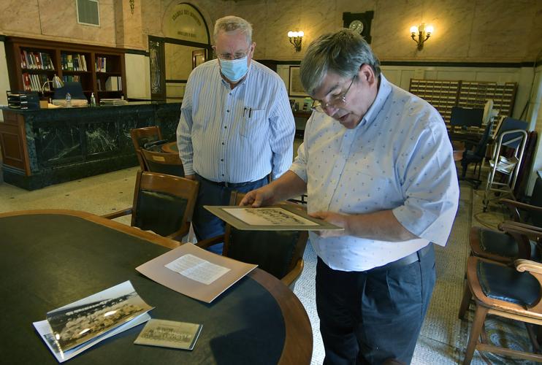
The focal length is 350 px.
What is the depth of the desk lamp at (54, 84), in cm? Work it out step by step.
Opposite edges: (42, 91), (61, 78)
Physical size ~ 35.8 cm
Size in pixels = sqrt((61 - 42)**2 + (91 - 78)**2) = 23 px
Depth = focal length * physical size / size in pixels = 350 * 35.8 / 23 = 544.8 cm
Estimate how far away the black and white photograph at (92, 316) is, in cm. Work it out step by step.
Opposite edges: (55, 345), (152, 307)
Physical size ~ 29.5 cm
Size in pixels = sqrt((152 - 55)**2 + (345 - 307)**2) = 104 px
Depth = focal length * physical size / size in pixels = 350 * 29.5 / 104 = 99.3 cm
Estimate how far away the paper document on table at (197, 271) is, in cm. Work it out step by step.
Opposite edges: (164, 266), (229, 270)
Physical size ~ 23.5 cm
Size in pixels = sqrt((229 - 164)**2 + (270 - 266)**2) = 65 px
Depth = focal length * physical size / size in pixels = 350 * 23.5 / 65 = 126.5 cm
